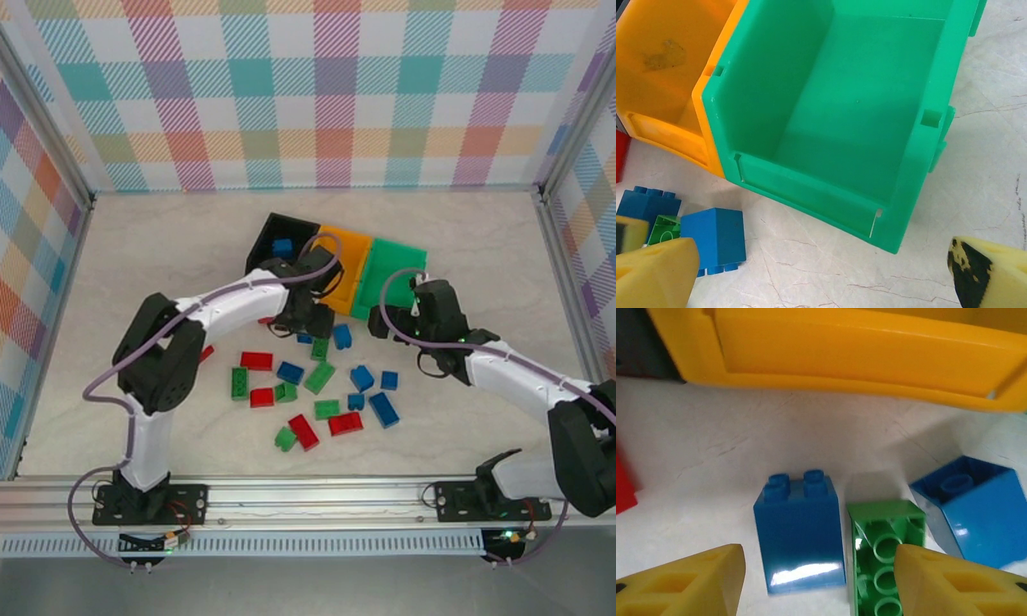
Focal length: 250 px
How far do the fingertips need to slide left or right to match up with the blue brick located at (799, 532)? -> left 0.008 m
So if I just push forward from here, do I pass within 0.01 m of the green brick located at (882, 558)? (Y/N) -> N
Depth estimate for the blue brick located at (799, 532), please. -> 0.095 m
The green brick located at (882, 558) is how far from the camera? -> 0.110 m
